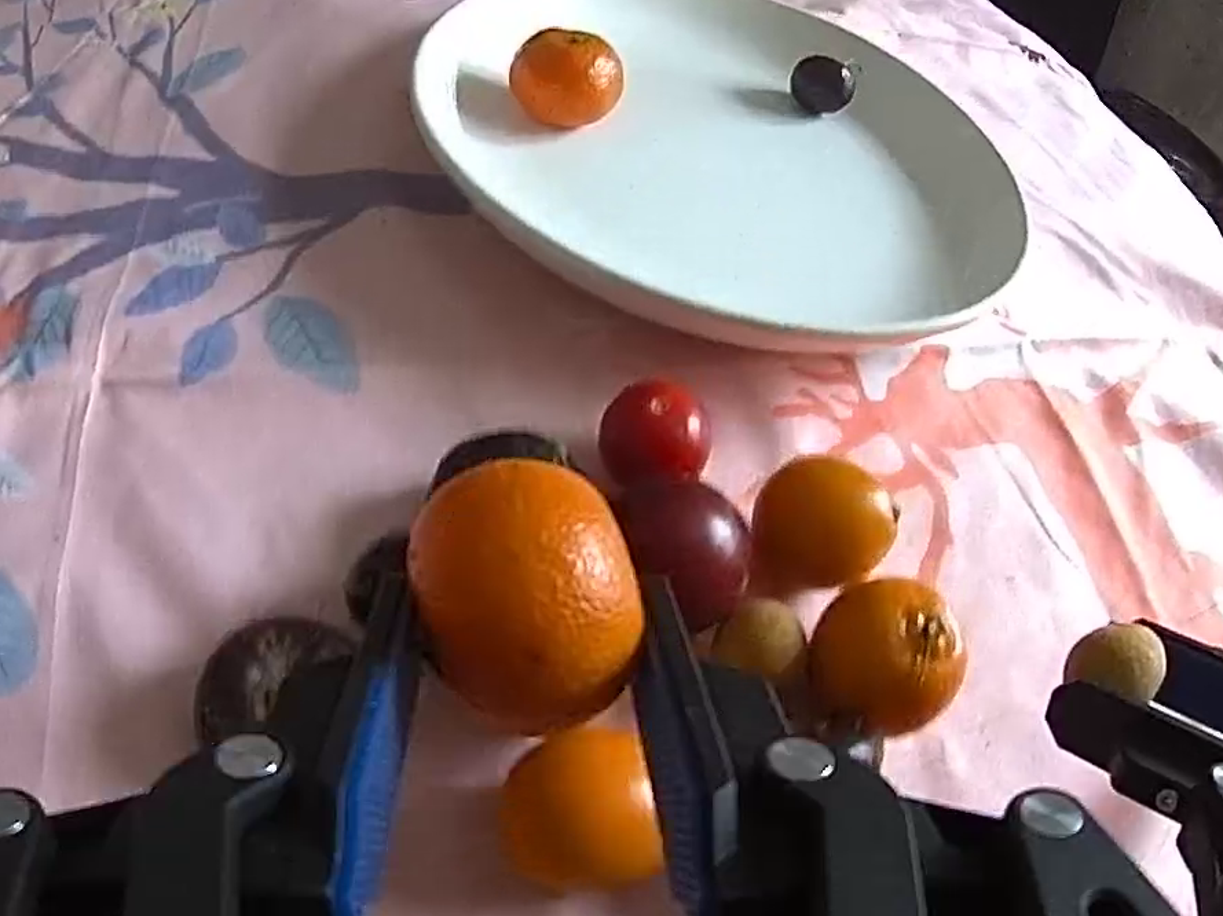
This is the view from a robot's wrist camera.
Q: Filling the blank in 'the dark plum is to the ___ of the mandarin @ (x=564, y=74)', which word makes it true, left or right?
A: Right
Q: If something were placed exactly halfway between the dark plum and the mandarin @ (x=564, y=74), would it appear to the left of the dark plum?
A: Yes
